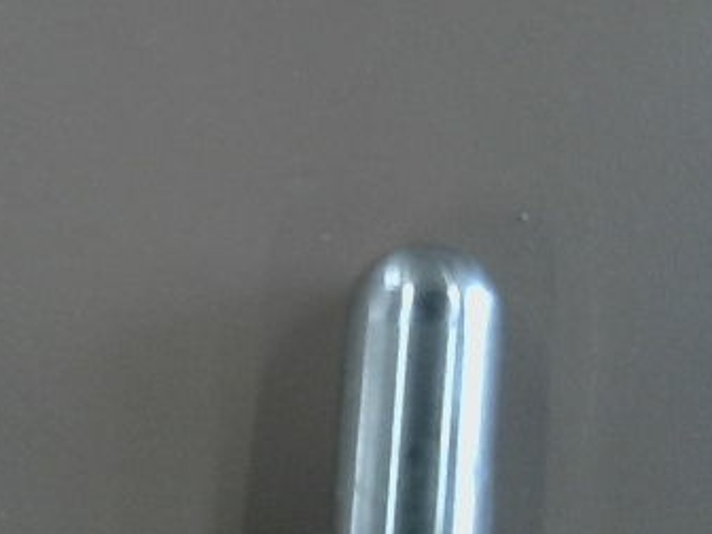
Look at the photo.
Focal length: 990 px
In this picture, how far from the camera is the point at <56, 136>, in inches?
5.9 inches.
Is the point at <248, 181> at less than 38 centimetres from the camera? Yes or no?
Yes.
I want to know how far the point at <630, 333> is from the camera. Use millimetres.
154 millimetres.
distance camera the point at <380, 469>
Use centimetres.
13.6 centimetres.
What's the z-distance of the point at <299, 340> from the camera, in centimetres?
15.0 centimetres.
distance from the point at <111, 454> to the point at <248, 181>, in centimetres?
4.7 centimetres.
